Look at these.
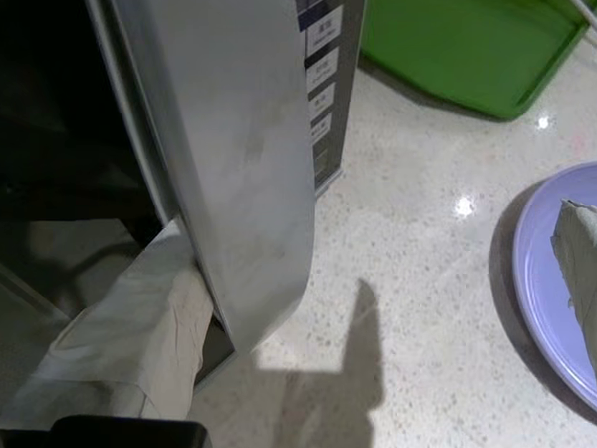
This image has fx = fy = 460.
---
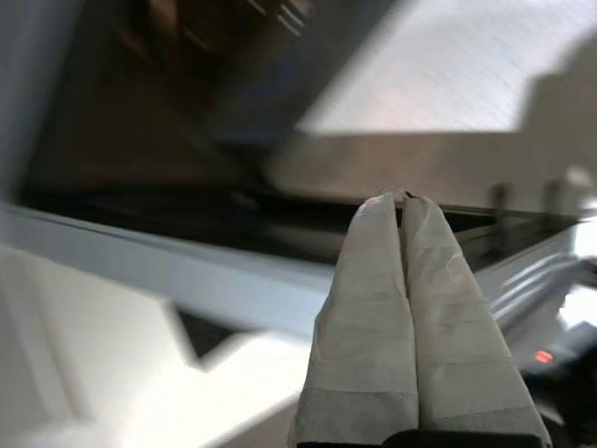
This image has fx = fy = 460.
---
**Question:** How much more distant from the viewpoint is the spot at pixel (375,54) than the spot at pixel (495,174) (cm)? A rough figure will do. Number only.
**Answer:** 7

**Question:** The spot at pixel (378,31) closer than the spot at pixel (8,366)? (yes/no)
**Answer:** Yes.

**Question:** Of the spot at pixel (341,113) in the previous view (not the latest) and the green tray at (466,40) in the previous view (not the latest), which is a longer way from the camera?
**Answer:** green tray at (466,40) in the previous view (not the latest)

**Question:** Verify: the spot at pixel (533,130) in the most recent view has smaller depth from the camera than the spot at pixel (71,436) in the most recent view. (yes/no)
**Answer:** Yes.

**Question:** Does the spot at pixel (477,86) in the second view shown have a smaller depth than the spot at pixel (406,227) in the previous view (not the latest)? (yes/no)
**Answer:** No.

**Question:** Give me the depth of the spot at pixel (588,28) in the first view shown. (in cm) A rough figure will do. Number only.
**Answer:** 43

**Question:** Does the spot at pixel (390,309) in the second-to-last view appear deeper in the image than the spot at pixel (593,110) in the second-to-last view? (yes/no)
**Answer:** No.

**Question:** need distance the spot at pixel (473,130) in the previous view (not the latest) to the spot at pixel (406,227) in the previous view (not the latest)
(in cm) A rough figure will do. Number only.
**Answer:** 12

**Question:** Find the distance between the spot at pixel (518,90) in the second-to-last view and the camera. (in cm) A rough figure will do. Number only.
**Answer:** 39

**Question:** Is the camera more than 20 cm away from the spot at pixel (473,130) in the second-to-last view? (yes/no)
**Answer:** Yes.

